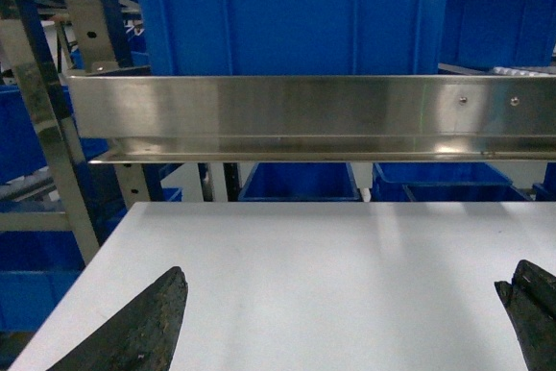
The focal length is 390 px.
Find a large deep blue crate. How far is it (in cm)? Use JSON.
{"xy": [287, 12], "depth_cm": 40.7}
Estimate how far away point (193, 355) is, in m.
0.330
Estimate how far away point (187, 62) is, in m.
0.434
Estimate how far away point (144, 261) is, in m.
0.441
